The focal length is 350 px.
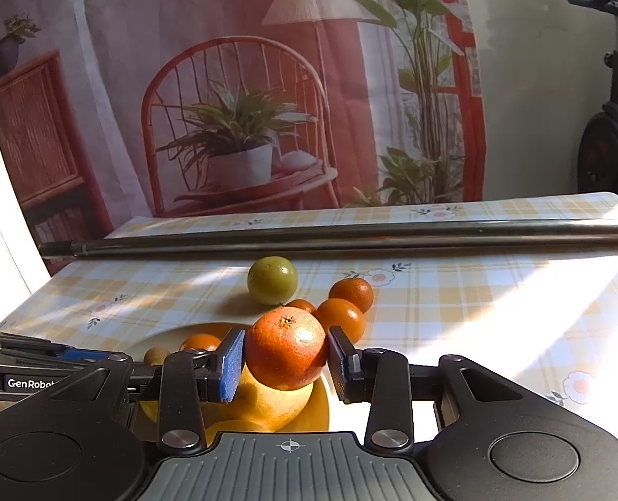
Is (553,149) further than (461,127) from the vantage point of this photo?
Yes

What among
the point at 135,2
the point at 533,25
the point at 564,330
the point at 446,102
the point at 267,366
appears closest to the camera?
the point at 267,366

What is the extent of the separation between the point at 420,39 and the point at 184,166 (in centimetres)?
65.6

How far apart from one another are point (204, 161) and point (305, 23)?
1.239 ft

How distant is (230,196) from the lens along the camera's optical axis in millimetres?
765

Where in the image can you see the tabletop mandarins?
[340, 319]

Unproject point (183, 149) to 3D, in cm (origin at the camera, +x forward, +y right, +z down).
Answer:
(69.1, -26.1, -21.3)

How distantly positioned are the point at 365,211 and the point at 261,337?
1.308 feet

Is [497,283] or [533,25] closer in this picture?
[497,283]

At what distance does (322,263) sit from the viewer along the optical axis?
390mm

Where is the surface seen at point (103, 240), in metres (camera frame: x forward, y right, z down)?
(0.510, -0.333, -0.016)

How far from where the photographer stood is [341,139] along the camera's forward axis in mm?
806

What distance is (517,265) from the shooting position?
31.4 centimetres

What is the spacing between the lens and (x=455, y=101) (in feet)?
2.792

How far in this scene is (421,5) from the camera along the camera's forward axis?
2.349 feet

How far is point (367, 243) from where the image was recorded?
0.383 m

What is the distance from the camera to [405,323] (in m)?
0.280

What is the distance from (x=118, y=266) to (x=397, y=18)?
812 mm

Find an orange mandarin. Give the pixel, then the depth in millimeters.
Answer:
(285, 354), 122 millimeters
